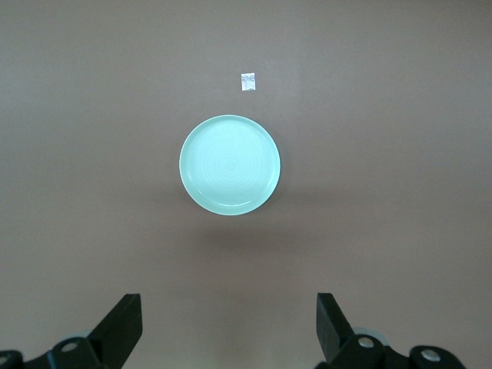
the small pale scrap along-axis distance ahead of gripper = 15.1 inches
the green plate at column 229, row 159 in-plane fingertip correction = 1.0 inches left, 3.2 inches up
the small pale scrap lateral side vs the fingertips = Right
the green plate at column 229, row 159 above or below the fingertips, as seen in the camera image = Above
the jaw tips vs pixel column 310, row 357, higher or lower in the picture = Higher
